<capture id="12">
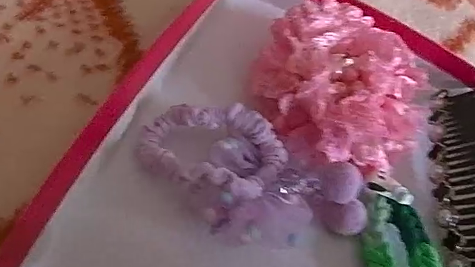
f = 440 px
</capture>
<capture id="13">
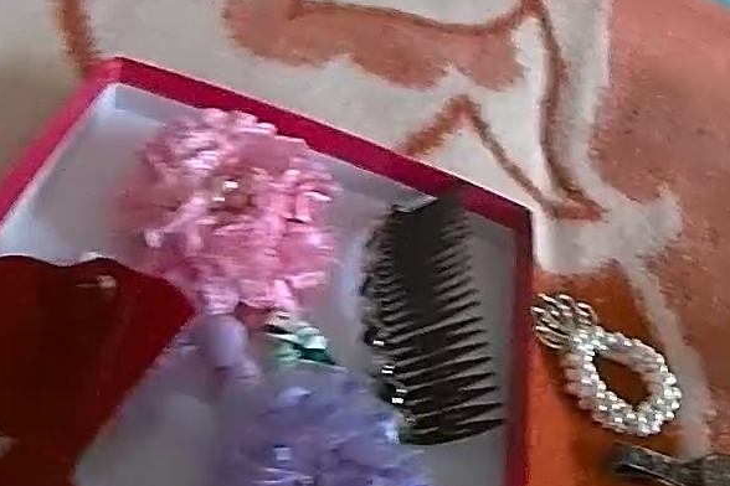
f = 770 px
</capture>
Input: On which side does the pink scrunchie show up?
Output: Left.
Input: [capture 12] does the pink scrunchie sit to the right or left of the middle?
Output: Right.
